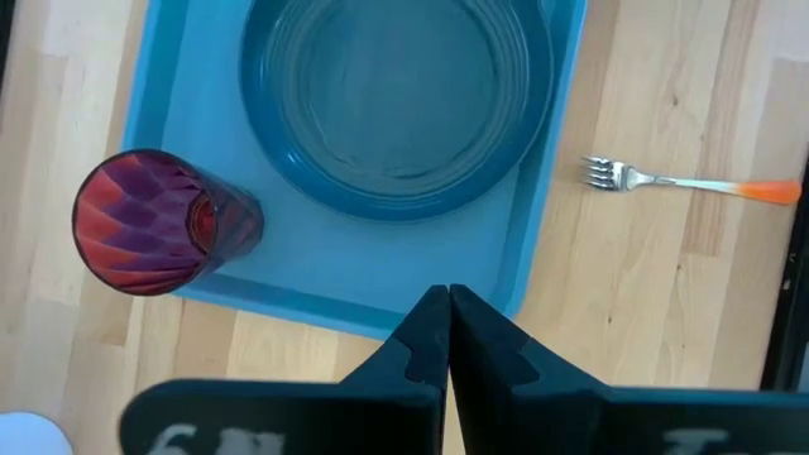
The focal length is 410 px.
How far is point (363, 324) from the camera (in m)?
0.34
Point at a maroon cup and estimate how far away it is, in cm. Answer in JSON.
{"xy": [144, 221], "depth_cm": 29.2}
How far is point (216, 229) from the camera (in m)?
0.25
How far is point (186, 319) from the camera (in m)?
0.36
